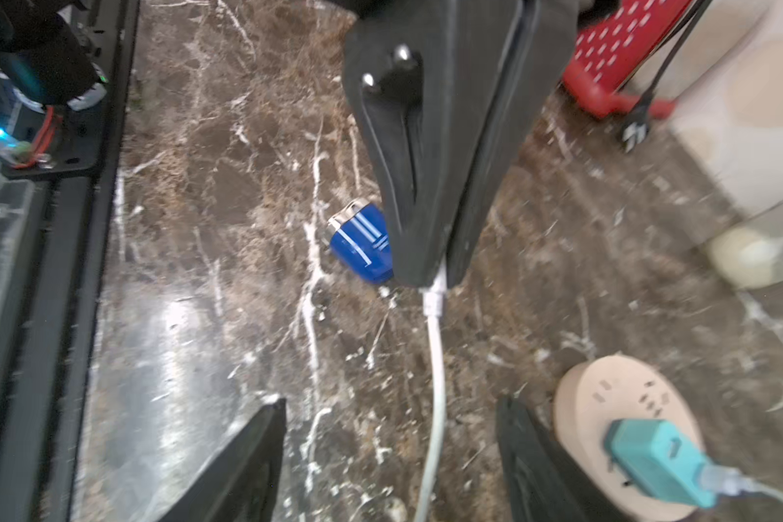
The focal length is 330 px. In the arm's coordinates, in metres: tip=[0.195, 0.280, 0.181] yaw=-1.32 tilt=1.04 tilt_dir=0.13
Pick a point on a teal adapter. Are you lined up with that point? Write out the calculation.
Teal adapter: pixel (662, 460)
Going straight down, the gripper lands at: (345, 440)
Gap right in the image: about 0.182 m
Gap up in the image: about -0.010 m
Image right, in the arm's axes = (cos(yaw), sin(yaw)) = (cos(-1.32), sin(-1.32)) = (0.248, -0.969)
Image up, in the arm's axes = (-sin(yaw), cos(yaw)) = (0.969, 0.248)
Move = gap right * image right + gap up * image up = 0.182 * (0.248, -0.969) + (-0.010) * (0.969, 0.248) = (0.035, -0.179) m
New position = tip + move = (0.195, 0.280) + (0.035, -0.179) = (0.230, 0.101) m
Distance to move = sqrt(0.035^2 + (-0.179)^2) = 0.182 m
Lined up (within 0.02 m)? 0.182 >= 0.02, so no
